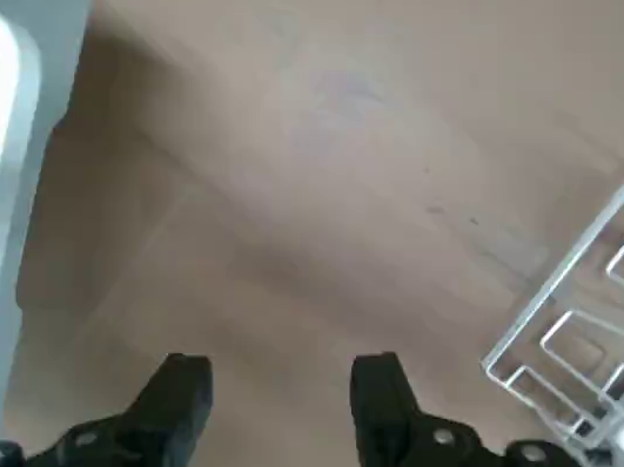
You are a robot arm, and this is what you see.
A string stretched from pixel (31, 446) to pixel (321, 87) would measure 0.437 meters.
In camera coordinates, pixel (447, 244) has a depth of 0.402 meters.
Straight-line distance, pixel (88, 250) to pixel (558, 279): 0.422 meters.
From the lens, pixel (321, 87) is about 0.381 meters away.
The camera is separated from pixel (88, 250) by 0.406 meters.
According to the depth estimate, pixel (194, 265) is 0.407 meters from the camera.
